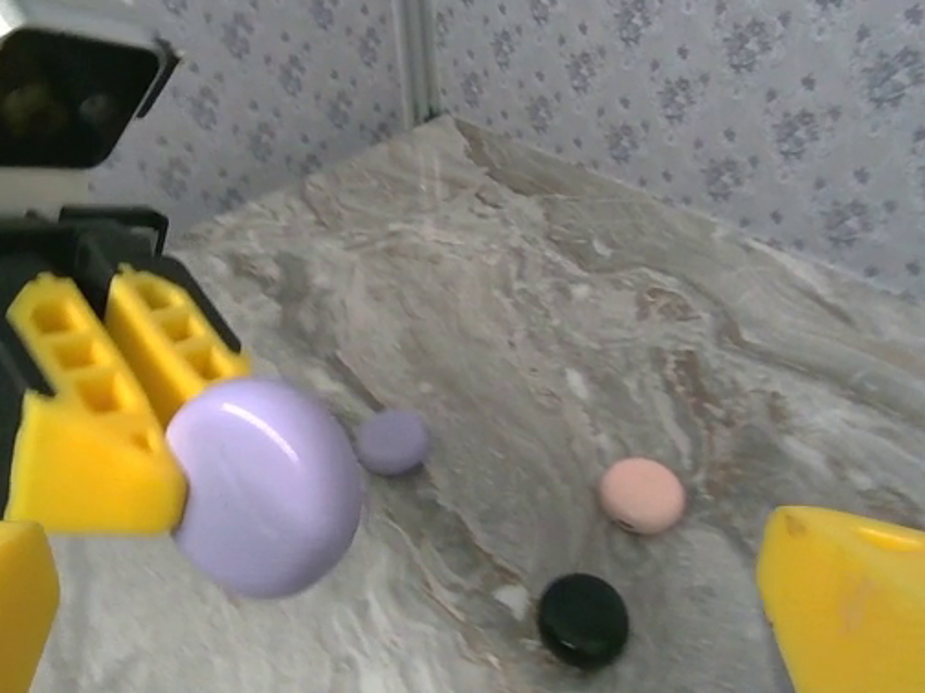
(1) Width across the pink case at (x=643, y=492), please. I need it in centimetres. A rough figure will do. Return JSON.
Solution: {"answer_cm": 5}
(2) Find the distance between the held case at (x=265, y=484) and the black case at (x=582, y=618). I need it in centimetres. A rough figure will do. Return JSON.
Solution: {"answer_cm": 30}
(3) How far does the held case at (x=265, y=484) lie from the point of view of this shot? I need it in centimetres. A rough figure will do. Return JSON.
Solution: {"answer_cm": 14}
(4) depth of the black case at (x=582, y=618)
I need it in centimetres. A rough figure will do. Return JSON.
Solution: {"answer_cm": 38}
